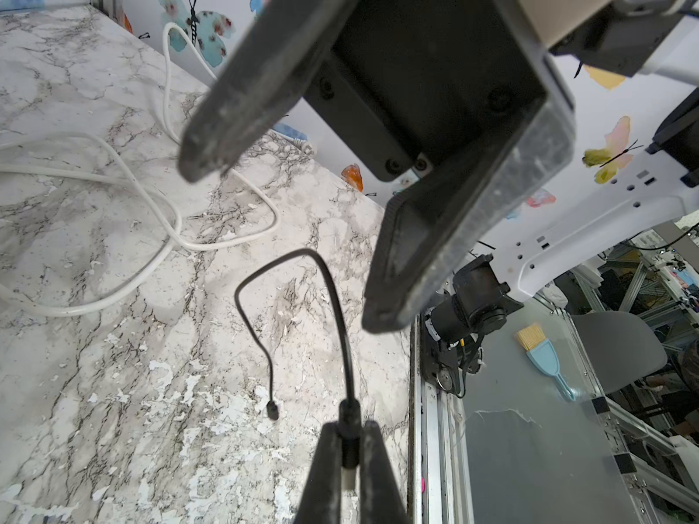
In the depth comparison of the spot at (317, 364) and the spot at (639, 331), the closer one is the spot at (317, 364).
The distance between the camera and the spot at (224, 354) comes out to three hundred nine millimetres.
The camera sees the spot at (299, 232) at a depth of four hundred seventy-five millimetres.
